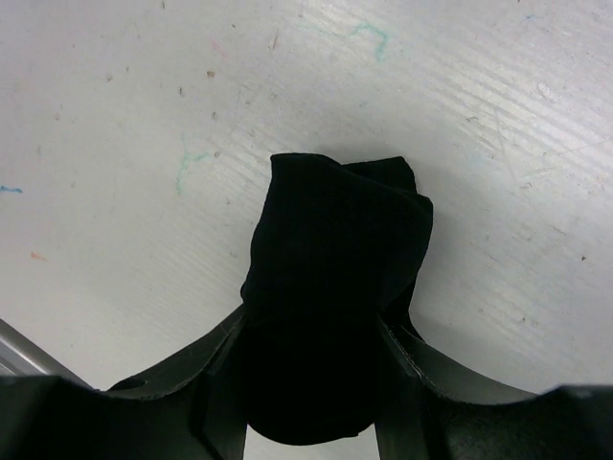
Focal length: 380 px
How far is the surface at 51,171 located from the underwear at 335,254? Roughly 16.1 cm in a straight line.
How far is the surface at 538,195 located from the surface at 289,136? Roughly 9.5 cm in a straight line.
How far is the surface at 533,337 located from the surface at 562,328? Roughly 1.1 cm in a straight line.
